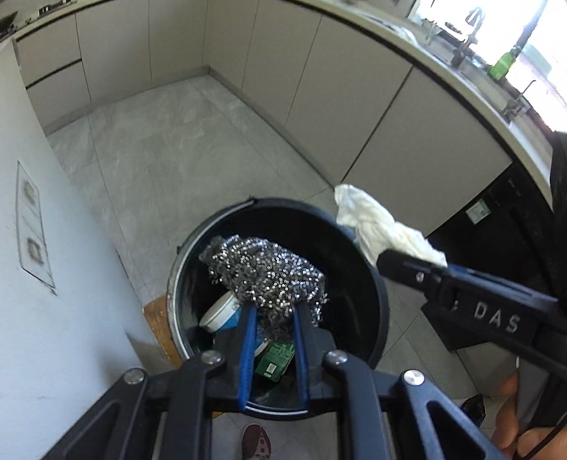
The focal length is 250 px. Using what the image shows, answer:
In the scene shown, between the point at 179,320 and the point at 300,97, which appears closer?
the point at 179,320

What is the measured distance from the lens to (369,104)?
84.1cm

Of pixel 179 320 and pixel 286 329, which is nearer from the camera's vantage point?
pixel 286 329

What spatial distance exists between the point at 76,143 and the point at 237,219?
1480 millimetres

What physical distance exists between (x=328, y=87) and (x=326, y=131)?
0.707 ft

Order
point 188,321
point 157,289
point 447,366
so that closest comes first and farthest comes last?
point 188,321, point 157,289, point 447,366

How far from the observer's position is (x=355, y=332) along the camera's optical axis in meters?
0.294

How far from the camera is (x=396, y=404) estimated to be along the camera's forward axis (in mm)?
60

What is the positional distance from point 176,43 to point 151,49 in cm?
17.3

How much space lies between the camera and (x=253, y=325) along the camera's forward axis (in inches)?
4.03

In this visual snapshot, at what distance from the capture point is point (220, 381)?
67 mm

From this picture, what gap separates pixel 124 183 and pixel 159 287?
0.550 metres

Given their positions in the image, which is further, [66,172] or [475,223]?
[66,172]

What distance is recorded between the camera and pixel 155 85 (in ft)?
4.612

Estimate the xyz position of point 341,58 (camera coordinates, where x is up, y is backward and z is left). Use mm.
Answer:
(681, -811, -234)

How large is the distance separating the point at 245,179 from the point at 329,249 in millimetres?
923

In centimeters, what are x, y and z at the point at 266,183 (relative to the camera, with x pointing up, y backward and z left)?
(22.5, -119.2, 8.2)

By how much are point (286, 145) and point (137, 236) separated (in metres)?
0.909

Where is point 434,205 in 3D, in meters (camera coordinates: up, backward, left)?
(0.099, -0.834, -0.575)

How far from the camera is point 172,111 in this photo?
1323mm

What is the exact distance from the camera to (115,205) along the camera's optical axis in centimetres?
94.3

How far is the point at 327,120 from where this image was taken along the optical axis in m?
1.054

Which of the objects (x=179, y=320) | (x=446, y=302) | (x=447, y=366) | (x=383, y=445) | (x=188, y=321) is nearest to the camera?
(x=383, y=445)
